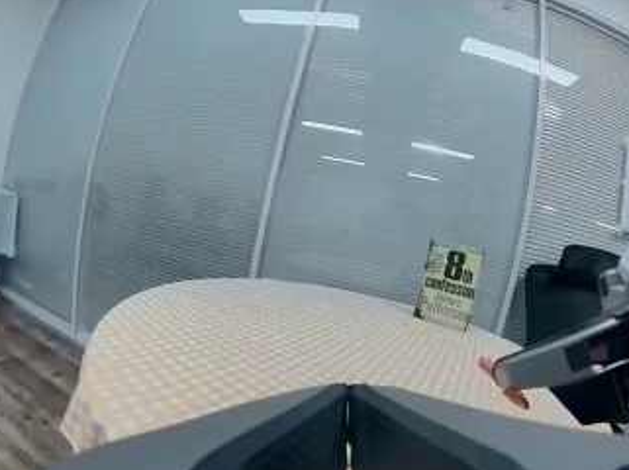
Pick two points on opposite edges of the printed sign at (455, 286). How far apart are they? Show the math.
Physical span ≈ 15.9 cm
Opposite edges: (424, 279), (475, 291)
Apparent span = √((475 - 424)² + (291 - 279)²) = 52 px
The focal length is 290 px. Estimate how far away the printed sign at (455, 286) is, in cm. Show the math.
Depth = focal length × physical span / apparent span = 290 × 15.9 / 52 = 88.7 cm
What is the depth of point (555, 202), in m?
1.13
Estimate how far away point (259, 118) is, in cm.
124.9
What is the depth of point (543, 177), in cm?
113.3
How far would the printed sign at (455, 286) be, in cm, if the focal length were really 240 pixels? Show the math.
Depth = focal length × physical span / apparent span = 240 × 15.9 / 52 = 73.4 cm
